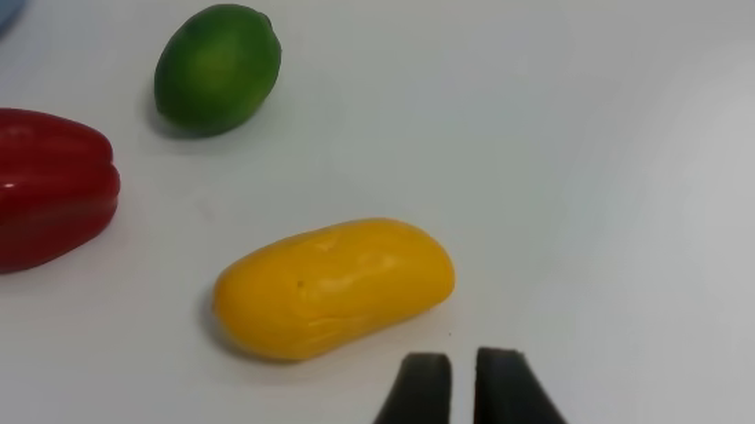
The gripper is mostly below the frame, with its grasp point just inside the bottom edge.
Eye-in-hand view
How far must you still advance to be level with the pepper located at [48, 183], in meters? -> 0.266 m.
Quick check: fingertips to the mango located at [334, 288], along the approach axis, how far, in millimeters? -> 230 mm.
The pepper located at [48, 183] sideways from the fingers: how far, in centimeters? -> Left: 18.4 cm.
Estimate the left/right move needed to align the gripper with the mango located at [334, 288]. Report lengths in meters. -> Left: 0.050 m.
